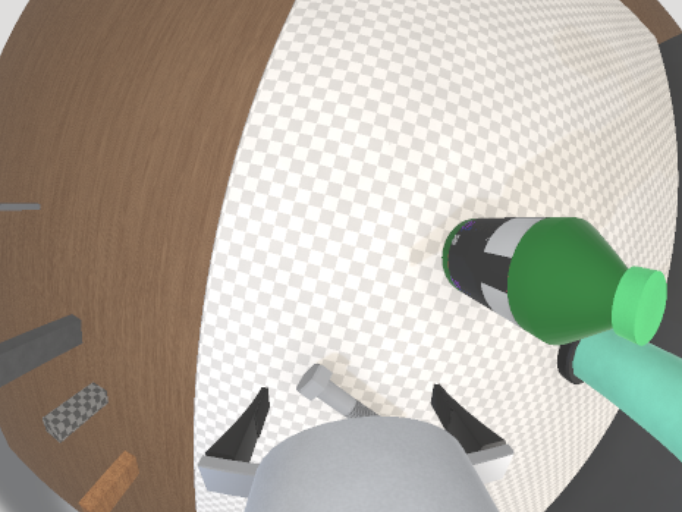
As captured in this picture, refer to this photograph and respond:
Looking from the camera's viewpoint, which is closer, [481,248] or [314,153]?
[481,248]

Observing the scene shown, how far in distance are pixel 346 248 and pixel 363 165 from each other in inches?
2.79

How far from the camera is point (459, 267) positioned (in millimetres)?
197

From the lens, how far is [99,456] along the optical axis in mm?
1326

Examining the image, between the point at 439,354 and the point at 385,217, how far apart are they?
5.35 inches

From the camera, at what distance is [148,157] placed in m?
1.09

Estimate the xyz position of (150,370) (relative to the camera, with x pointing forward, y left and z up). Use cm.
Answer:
(121.3, 103.0, -61.8)

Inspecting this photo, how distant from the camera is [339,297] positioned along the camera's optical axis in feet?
0.78

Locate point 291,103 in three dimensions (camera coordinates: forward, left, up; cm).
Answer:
(22.1, 4.2, 13.3)

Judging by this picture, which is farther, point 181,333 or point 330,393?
point 181,333

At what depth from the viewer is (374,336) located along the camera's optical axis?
243 mm

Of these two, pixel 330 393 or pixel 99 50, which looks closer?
pixel 330 393

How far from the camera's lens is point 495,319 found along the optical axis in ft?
0.80

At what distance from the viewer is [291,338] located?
24.3cm

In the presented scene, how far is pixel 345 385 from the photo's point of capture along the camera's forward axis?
248mm

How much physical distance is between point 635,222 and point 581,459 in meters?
0.40

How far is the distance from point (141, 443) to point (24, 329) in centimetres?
140.9
